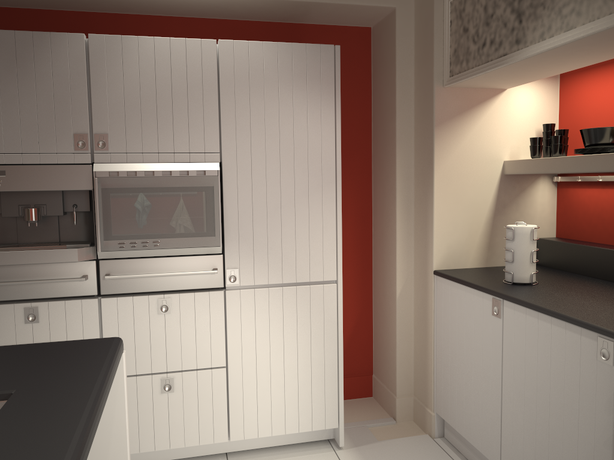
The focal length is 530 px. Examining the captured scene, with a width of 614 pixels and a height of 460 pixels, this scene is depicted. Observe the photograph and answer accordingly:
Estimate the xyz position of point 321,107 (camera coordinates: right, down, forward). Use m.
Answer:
(0.08, -0.64, 2.86)

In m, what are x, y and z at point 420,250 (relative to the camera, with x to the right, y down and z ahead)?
(0.70, 0.14, 3.28)

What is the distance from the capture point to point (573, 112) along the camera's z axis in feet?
10.2

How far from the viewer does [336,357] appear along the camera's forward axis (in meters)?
2.99

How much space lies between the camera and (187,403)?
2816 millimetres

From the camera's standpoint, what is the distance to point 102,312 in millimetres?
2678

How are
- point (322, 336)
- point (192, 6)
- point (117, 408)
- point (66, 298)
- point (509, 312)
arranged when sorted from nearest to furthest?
point (117, 408)
point (509, 312)
point (66, 298)
point (322, 336)
point (192, 6)

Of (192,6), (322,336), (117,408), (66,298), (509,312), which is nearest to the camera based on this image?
(117,408)

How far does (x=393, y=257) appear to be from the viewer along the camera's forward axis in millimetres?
3413

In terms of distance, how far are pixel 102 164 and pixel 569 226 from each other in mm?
2657

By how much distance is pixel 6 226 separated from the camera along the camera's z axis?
9.01 feet

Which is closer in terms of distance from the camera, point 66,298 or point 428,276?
point 66,298

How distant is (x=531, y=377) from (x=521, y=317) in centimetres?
25

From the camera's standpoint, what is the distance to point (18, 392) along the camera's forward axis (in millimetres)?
1321

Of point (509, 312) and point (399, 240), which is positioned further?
point (399, 240)

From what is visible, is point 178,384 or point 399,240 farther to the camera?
point 399,240

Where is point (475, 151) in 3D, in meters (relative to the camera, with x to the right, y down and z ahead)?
(0.99, -0.44, 3.13)

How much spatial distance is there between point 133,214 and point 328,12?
1.75 metres

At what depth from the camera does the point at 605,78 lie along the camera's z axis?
9.44 feet

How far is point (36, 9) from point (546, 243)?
334 cm

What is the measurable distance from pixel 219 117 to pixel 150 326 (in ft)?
3.75

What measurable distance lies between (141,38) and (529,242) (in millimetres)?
2162

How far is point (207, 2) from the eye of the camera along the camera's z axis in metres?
3.09
